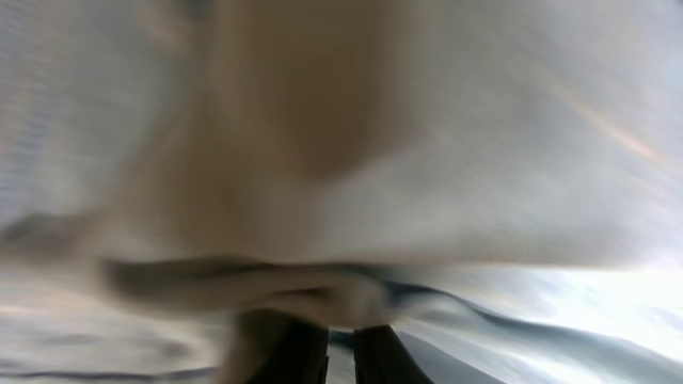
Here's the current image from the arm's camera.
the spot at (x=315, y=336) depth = 7.4 centimeters.
